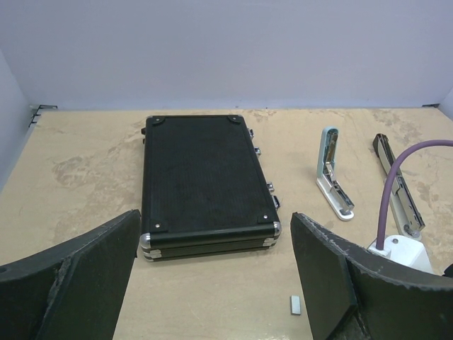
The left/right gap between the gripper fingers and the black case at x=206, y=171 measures 3.2 cm left.
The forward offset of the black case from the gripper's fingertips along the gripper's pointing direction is 23.4 cm.
